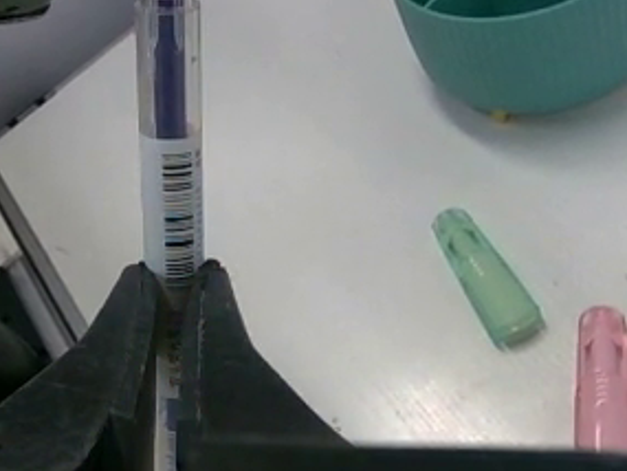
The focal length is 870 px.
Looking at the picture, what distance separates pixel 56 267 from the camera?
0.581 metres

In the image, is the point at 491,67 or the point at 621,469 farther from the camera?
the point at 491,67

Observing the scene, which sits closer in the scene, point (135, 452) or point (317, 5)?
point (135, 452)

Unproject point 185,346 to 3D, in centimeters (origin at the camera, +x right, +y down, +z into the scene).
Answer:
(-1.6, 1.4, 10.6)

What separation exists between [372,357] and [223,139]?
20.5 centimetres

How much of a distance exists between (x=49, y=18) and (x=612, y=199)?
0.479 m

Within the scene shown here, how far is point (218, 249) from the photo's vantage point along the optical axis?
1.768 feet

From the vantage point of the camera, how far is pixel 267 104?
23.52 inches

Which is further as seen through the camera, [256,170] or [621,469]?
[256,170]

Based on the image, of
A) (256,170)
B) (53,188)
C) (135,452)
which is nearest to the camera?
(135,452)

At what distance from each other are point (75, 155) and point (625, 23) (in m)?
0.389

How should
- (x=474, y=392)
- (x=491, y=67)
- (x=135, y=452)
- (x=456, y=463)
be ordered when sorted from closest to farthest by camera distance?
(x=456, y=463), (x=135, y=452), (x=474, y=392), (x=491, y=67)

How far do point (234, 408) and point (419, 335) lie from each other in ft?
1.253

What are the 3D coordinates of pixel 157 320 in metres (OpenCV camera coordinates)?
(-0.021, 0.011, 0.114)

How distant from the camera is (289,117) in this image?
22.93 inches

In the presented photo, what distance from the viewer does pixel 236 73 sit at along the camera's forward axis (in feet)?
2.059

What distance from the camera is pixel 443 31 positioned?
46.0 centimetres

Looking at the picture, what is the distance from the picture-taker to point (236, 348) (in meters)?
0.105

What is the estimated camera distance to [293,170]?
0.556 meters

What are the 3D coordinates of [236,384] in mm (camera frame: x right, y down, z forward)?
(-8, 16, 93)

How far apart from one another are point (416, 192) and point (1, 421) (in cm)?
44.4

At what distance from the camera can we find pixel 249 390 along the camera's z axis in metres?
0.091

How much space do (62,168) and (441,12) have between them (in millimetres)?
316
